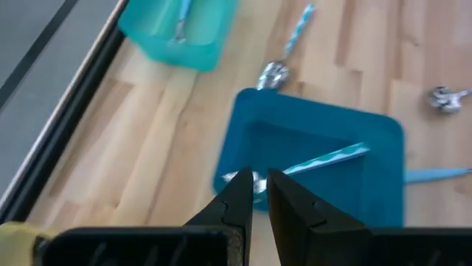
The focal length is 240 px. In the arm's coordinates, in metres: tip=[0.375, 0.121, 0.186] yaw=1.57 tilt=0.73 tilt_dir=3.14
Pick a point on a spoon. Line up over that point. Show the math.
Spoon: pixel (276, 72)
Going straight down, the gripper lands at: (247, 210)
Error right in the picture ~ 0.043 m
Error up in the picture ~ 0.185 m
Picture right, in the arm's axes = (cos(yaw), sin(yaw)) = (cos(1.57), sin(1.57)) = (0.001, 1.000)
Picture up, in the arm's axes = (-sin(yaw), cos(yaw)) = (-1.000, 0.001)
Move = error right * picture right + error up * picture up = 0.043 * (0.001, 1.000) + 0.185 * (-1.000, 0.001) = (-0.185, 0.043) m
Target = tip + move = (0.375, 0.121) + (-0.185, 0.043) = (0.190, 0.164) m
Distance to move = sqrt((-0.185)**2 + 0.043**2) = 0.190 m
Lined up to begin with (within 0.02 m)? 0.190 >= 0.02, so no
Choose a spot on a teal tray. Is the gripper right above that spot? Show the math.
Teal tray: pixel (148, 18)
Going straight down, the gripper lands at: (247, 210)
Error right in the picture ~ -0.143 m
Error up in the picture ~ 0.268 m
Picture right, in the arm's axes = (cos(yaw), sin(yaw)) = (cos(1.57), sin(1.57)) = (0.001, 1.000)
Picture up, in the arm's axes = (-sin(yaw), cos(yaw)) = (-1.000, 0.001)
Move = error right * picture right + error up * picture up = -0.143 * (0.001, 1.000) + 0.268 * (-1.000, 0.001) = (-0.268, -0.143) m
Target = tip + move = (0.375, 0.121) + (-0.268, -0.143) = (0.107, -0.022) m
Distance to move = sqrt((-0.268)**2 + (-0.143)**2) = 0.304 m
Lined up (within 0.02 m)? 0.304 >= 0.02, so no
